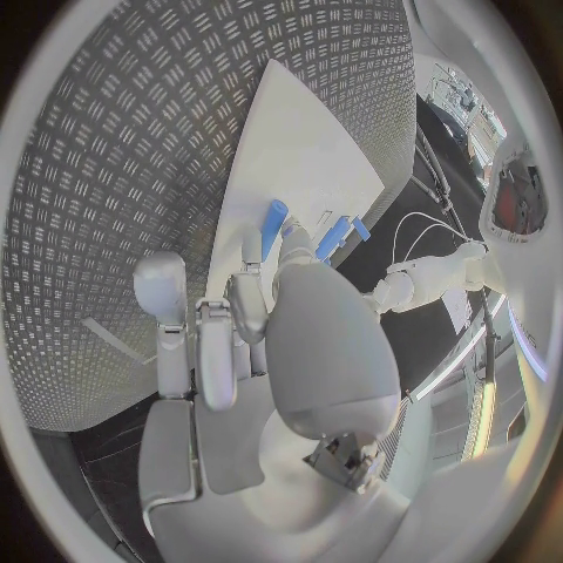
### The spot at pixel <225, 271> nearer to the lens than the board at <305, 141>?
no

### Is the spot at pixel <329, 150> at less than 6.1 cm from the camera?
no

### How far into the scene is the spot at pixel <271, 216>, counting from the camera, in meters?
0.121 m

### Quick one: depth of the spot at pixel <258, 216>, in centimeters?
12.3 cm

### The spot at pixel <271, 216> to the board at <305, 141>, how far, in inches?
2.1 in

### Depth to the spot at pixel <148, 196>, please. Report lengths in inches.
2.4 in

